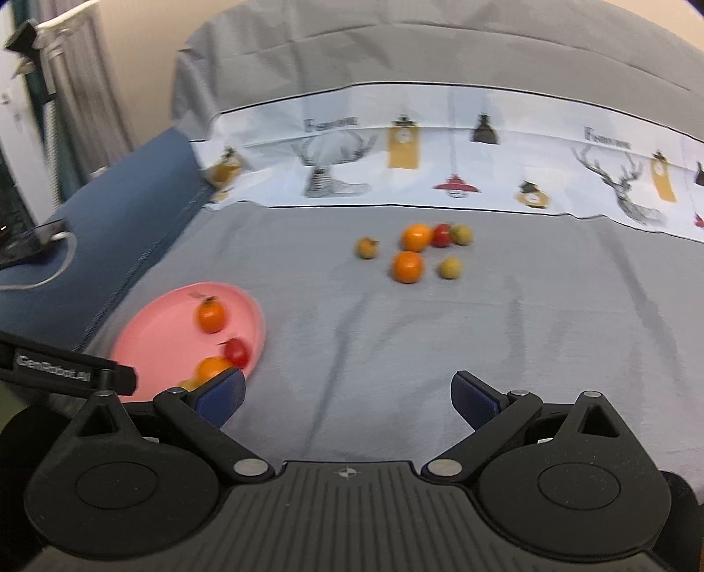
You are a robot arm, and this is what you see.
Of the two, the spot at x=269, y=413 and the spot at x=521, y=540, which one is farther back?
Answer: the spot at x=269, y=413
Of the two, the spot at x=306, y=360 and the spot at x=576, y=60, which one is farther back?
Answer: the spot at x=576, y=60
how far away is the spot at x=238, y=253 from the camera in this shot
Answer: 47.6 centimeters
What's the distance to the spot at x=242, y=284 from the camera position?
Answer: 42.5 centimeters
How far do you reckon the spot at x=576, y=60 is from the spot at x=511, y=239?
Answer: 46.9 centimeters
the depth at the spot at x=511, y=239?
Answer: 42.2 centimeters
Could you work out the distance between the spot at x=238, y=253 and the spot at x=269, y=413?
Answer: 27.4 centimeters
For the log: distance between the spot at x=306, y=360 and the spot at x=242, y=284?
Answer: 16.2 centimeters
